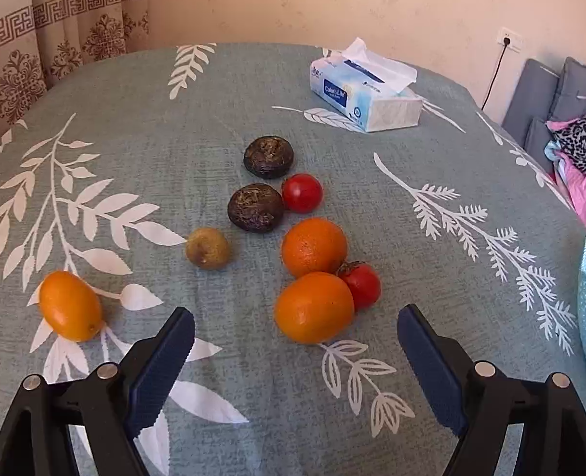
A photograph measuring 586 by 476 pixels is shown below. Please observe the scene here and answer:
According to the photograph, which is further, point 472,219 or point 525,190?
point 525,190

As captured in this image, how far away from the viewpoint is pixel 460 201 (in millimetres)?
255

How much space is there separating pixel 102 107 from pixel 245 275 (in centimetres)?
30.9

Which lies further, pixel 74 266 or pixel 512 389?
pixel 74 266

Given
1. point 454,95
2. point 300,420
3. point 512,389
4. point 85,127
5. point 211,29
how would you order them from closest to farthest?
point 512,389, point 300,420, point 85,127, point 454,95, point 211,29

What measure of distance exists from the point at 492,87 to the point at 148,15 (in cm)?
154.0

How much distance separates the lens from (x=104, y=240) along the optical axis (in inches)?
7.21

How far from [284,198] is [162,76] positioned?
11.83 inches

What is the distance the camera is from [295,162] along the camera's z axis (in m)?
0.26

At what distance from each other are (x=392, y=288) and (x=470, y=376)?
0.12m

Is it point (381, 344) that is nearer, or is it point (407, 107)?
point (381, 344)

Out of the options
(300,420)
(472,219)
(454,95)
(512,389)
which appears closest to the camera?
(512,389)

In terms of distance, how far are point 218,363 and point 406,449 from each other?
11.3 centimetres

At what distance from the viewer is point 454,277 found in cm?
19.7

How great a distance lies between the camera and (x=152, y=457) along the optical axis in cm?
10.4

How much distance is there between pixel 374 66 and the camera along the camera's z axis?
1.018 ft

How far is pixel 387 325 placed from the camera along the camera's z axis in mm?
170

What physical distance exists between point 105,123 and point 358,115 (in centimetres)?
29.1

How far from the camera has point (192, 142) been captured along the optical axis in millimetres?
261

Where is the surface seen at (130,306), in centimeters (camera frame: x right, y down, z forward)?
(-9.8, 4.2, 15.7)

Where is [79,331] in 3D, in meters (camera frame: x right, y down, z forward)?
(-0.115, 0.051, 0.124)

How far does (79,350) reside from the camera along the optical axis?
0.434 ft

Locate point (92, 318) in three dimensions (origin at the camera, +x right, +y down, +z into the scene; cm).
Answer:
(-10.9, 4.4, 13.1)
